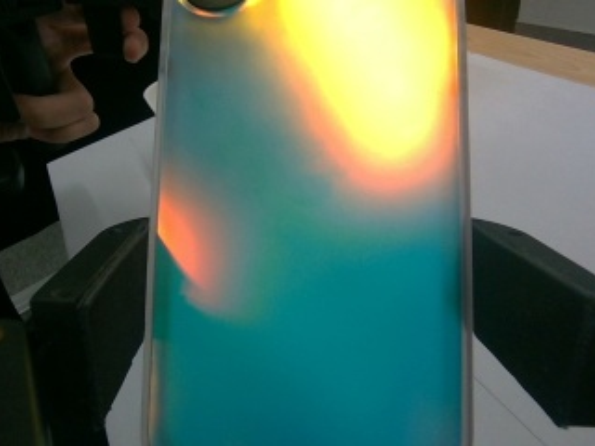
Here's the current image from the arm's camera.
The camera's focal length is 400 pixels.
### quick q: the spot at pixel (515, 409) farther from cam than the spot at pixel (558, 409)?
yes

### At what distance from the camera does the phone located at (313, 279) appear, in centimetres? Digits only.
7.8

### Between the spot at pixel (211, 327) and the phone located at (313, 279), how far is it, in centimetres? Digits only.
2.2

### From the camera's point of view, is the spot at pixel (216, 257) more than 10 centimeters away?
no

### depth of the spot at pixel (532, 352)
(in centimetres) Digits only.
7.7

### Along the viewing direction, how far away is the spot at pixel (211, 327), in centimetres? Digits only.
7.7

